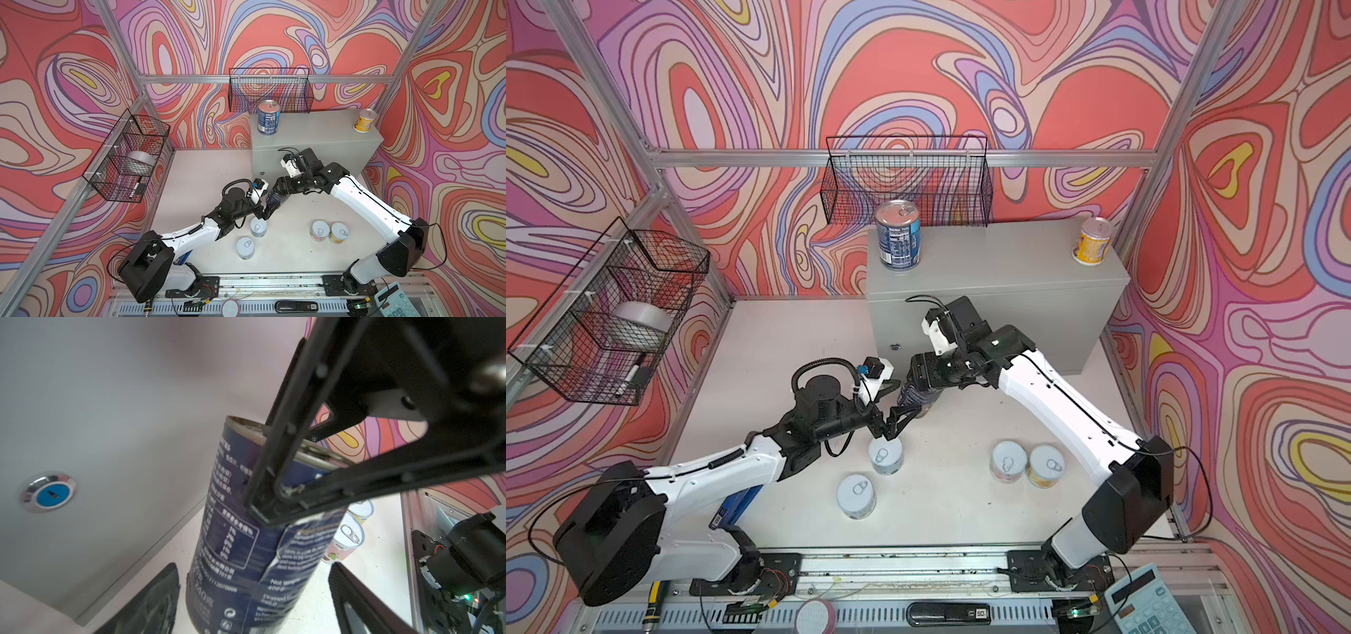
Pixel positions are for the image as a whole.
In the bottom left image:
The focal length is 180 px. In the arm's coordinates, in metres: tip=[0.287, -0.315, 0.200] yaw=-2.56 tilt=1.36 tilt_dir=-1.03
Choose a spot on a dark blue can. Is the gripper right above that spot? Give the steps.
Dark blue can: at (224, 550)
Spot straight below the gripper: (253, 575)
Gap right in the picture ~ -0.017 m
Gap up in the picture ~ 0.002 m
Picture right, in the arm's axes = (cos(yaw), sin(yaw)) = (cos(-2.56), sin(-2.56)) = (-0.836, -0.549)
Picture up, in the arm's axes = (-sin(yaw), cos(yaw)) = (0.549, -0.836)
Move = gap right * picture right + gap up * picture up = -0.017 * (-0.836, -0.549) + 0.002 * (0.549, -0.836) = (0.015, 0.008) m
New position = tip + move = (0.287, -0.315) + (0.015, 0.008) = (0.302, -0.307) m
Distance to move = sqrt(0.015**2 + 0.008**2) = 0.017 m
Lined up (within 0.02 m)? 0.017 < 0.02, so yes
